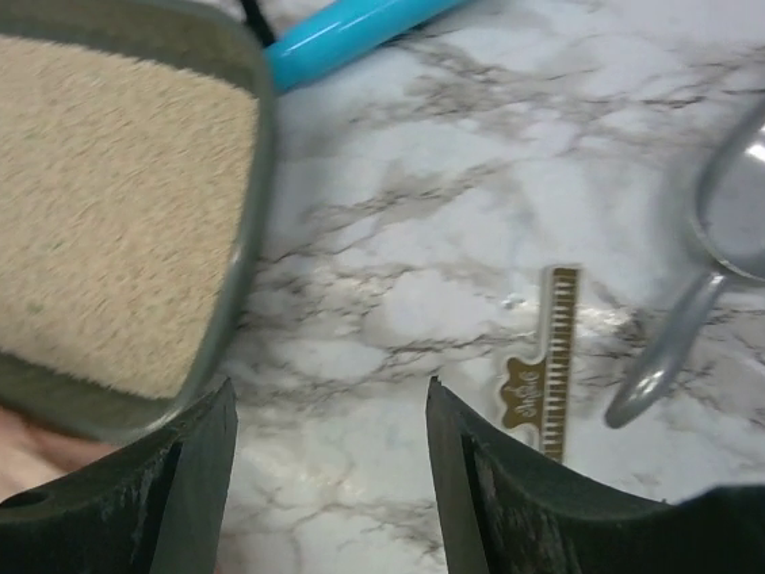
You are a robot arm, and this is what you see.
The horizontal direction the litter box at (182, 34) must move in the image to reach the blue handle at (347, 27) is right.
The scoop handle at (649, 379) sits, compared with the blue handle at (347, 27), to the right in the photo.
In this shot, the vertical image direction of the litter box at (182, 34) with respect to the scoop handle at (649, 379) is up.
